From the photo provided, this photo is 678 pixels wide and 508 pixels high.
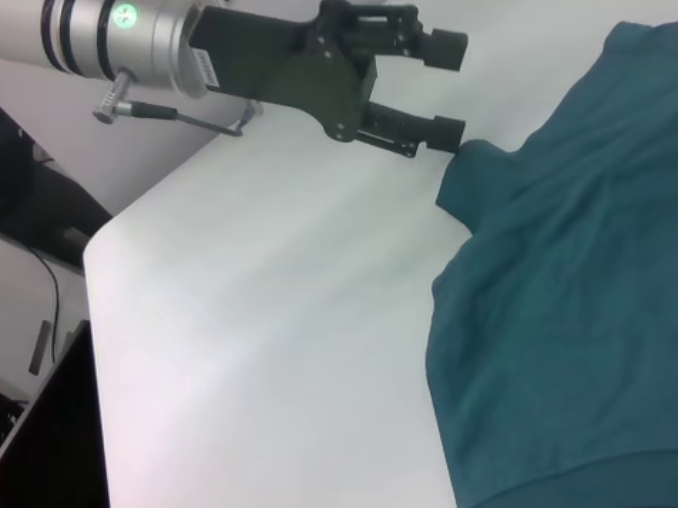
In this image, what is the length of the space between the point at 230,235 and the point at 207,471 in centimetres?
21.9

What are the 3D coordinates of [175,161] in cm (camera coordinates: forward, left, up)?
(86.4, 16.1, 9.2)

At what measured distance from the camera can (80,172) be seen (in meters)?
0.850

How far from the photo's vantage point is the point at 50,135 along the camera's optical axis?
0.817m

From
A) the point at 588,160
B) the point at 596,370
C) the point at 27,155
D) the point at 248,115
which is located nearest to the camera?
the point at 596,370

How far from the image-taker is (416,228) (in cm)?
52.0

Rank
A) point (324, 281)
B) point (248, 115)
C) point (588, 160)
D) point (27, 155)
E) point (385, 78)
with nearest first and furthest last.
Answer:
point (588, 160) < point (324, 281) < point (385, 78) < point (248, 115) < point (27, 155)

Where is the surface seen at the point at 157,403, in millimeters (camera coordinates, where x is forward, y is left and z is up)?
(570, 118, -97)

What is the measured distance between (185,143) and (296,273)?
332 mm

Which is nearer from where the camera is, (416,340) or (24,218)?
(416,340)

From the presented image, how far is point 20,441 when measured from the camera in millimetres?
700

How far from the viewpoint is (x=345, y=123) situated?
45.3 cm

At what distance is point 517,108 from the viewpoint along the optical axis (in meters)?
0.536

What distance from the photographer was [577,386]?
36.2cm

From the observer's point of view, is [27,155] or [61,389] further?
[27,155]

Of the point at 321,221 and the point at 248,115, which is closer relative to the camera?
the point at 321,221

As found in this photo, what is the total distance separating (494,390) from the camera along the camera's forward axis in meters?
0.385

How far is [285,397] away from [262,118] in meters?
0.351

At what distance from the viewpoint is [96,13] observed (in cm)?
42.7

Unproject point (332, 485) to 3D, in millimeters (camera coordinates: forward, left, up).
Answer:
(424, 3, -113)

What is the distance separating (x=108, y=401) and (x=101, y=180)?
311 mm

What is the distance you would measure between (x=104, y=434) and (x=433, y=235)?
26.2 cm
